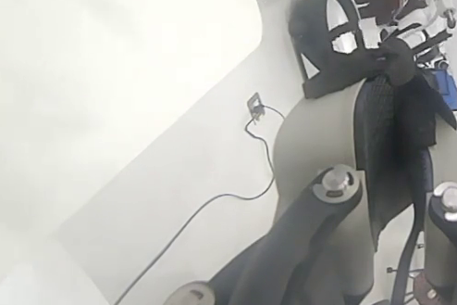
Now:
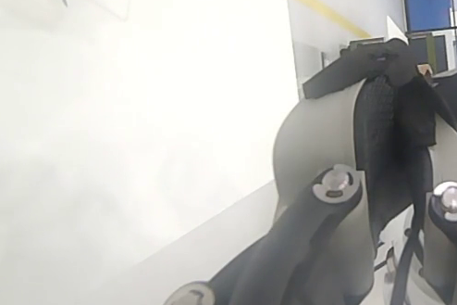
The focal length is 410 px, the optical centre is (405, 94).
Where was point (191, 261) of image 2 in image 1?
[197, 118]
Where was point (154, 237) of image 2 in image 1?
[137, 139]
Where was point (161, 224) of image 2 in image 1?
[140, 127]
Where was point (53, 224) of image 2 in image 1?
[42, 151]
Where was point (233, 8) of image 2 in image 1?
out of view
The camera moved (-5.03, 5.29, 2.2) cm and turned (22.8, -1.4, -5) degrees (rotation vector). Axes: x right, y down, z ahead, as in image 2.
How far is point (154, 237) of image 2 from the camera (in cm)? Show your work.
Same point in image 1: (137, 139)
Lens distortion: small
Without the rotation = (137, 139) rotated by (-22.8, 1.4, 5) degrees = (109, 292)
Parallax in y = 292 - 237 = 55 px
Pixels from centre = 292 - 94 = 198 px
Depth = (focal length · move down - pixels from centre · move ahead) / parallax = (410 · 5.29 - 198 · 2.2) / 55 = (2168.9 - 435.6) / 55 = 1733.3 / 55 = 31.5 cm
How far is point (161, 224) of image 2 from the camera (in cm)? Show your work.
Same point in image 1: (140, 127)
Lens distortion: small
Without the rotation = (140, 127) rotated by (-22.8, 1.4, 5) degrees = (117, 277)
Parallax in y = 277 - 224 = 53 px
Pixels from centre = 277 - 94 = 183 px
Depth = (focal length · move down - pixels from centre · move ahead) / parallax = (410 · 5.29 - 183 · 2.2) / 53 = (2168.9 - 402.6) / 53 = 1766.3 / 53 = 33.3 cm
